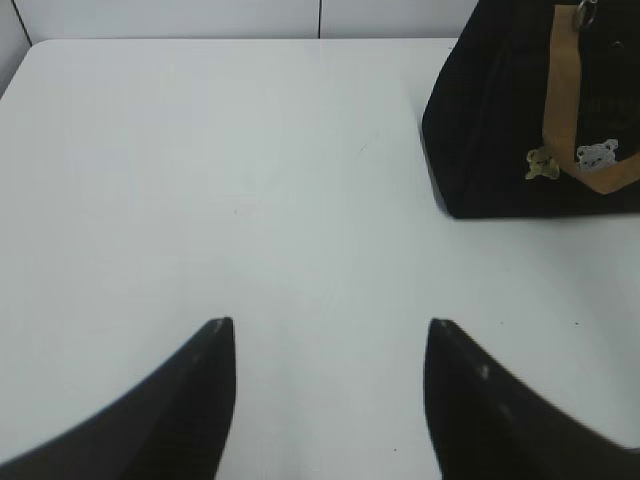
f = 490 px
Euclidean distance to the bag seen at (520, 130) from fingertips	33 centimetres
